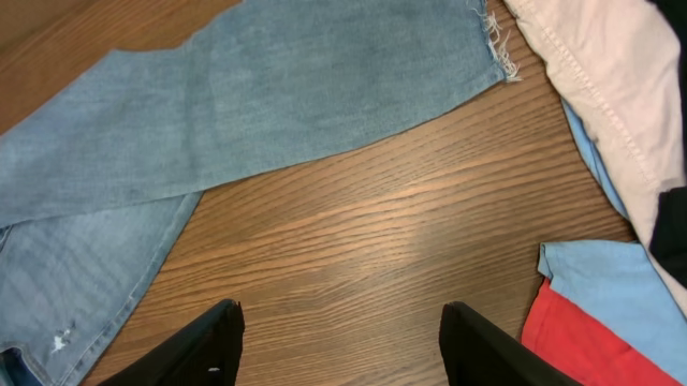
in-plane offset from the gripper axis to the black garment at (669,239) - Right: 247 millimetres; down: 70 millimetres.
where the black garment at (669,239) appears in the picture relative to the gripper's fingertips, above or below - Above.
